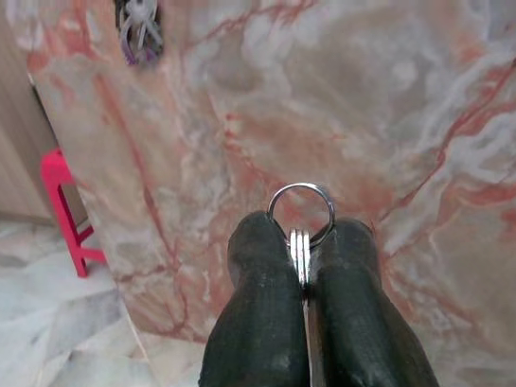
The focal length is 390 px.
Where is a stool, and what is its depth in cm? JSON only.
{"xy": [51, 165], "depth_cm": 108.1}
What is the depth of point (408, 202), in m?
0.47
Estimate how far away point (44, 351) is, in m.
1.05
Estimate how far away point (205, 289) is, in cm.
65.6
